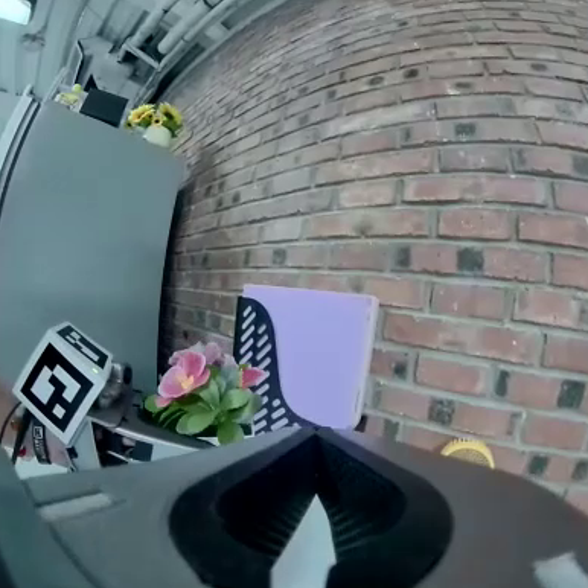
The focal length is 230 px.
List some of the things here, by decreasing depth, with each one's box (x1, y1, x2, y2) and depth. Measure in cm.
1. purple binder: [235, 285, 378, 433]; 34.2 cm
2. yellow round object: [440, 439, 495, 469]; 25.3 cm
3. pink flower plant: [145, 343, 268, 445]; 18.5 cm

